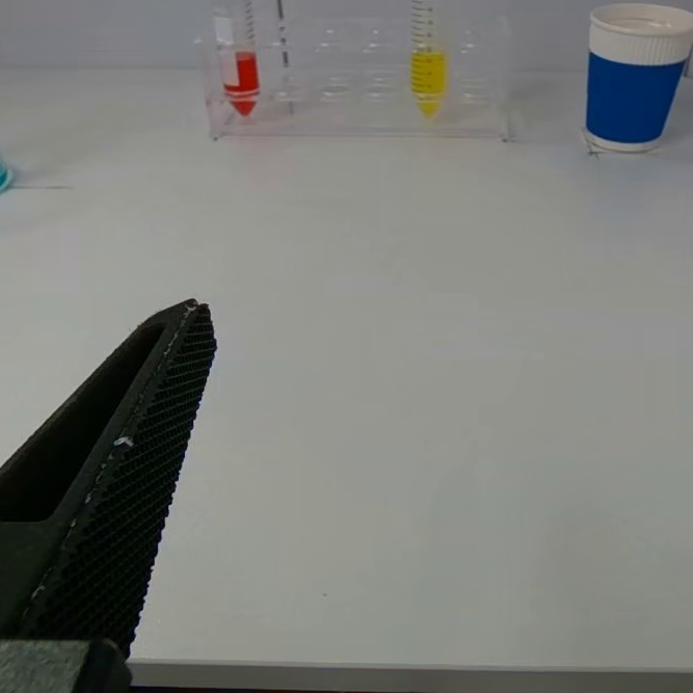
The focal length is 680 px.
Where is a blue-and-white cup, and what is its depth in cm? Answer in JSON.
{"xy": [644, 34], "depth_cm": 45.5}
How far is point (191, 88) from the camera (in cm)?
63.3
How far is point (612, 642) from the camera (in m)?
0.218
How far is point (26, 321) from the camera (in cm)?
35.3
